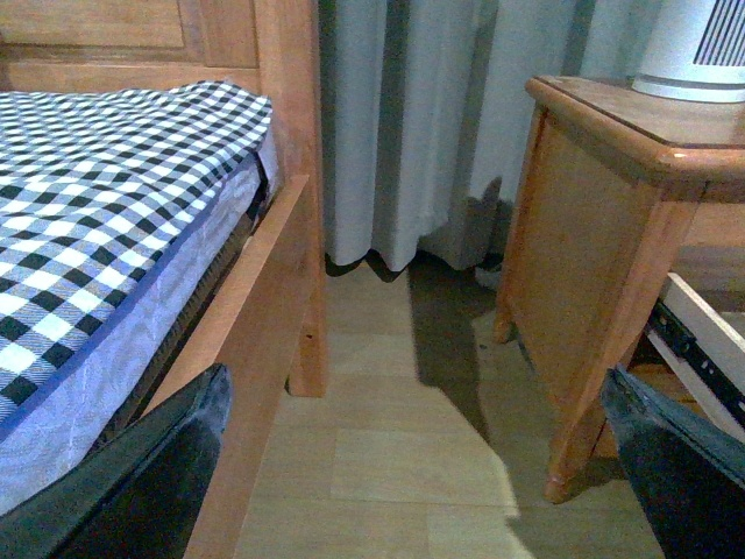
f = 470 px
(1) right of the claw: the checked sheet at pixel x=94, y=233? (Y/N)
Solution: N.
(2) Estimate the camera's range to the checked sheet at pixel x=94, y=233. Measure in millimetres. Reply in plain English.
Solution: It's about 235 millimetres away.
